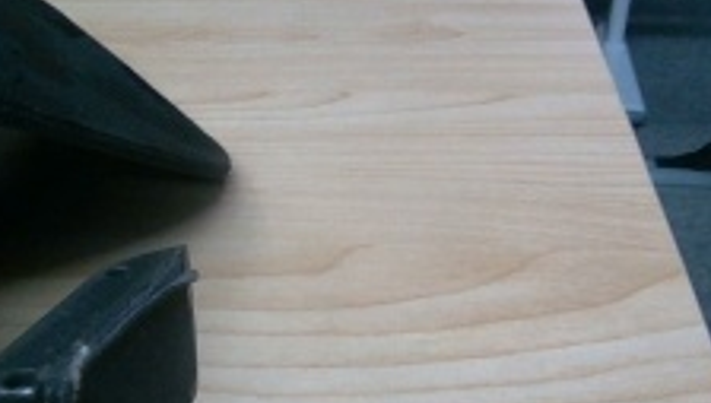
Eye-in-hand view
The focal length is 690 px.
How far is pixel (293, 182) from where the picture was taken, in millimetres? 233 millimetres
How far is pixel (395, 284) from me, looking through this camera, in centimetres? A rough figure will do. 19 centimetres
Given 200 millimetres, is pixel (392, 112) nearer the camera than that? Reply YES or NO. NO
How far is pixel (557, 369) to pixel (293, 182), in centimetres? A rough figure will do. 11 centimetres
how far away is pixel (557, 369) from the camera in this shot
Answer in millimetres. 162 millimetres
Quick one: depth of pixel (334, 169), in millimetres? 238 millimetres
